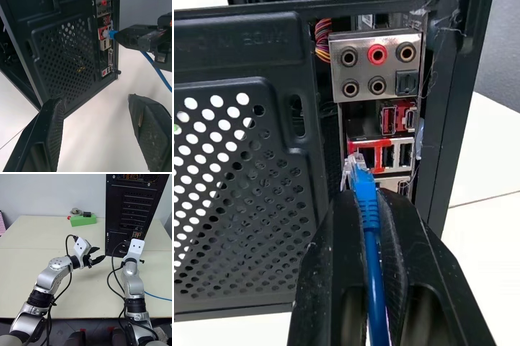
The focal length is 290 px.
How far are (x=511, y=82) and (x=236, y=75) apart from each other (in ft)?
2.235

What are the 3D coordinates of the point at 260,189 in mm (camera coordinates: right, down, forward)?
(-44, 8, 143)

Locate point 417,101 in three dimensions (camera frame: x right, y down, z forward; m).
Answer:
(0.032, -0.033, 0.131)

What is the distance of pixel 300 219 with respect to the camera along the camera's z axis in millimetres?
160

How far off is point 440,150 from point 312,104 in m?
0.069

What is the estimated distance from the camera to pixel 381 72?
0.122 m

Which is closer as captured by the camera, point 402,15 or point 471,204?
point 402,15

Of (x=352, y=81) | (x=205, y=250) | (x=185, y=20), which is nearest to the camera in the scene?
(x=185, y=20)

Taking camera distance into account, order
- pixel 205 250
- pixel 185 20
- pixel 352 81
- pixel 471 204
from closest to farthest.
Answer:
pixel 185 20, pixel 352 81, pixel 205 250, pixel 471 204

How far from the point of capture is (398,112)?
0.437 feet

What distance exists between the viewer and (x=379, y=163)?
0.147m

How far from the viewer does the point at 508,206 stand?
0.288 meters

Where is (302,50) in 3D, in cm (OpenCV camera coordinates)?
(-1.7, -4.7, 10.9)

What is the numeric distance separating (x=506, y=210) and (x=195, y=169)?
0.906ft

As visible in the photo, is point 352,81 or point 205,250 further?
point 205,250

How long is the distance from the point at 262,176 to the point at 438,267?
100mm

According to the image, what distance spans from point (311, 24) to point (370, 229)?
0.261ft

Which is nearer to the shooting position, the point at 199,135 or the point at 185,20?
the point at 185,20

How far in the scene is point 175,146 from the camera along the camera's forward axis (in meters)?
0.124

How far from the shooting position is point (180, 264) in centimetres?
16.6

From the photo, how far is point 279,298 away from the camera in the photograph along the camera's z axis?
0.196 meters

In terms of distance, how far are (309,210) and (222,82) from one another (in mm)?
78

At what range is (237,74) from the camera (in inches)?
4.37
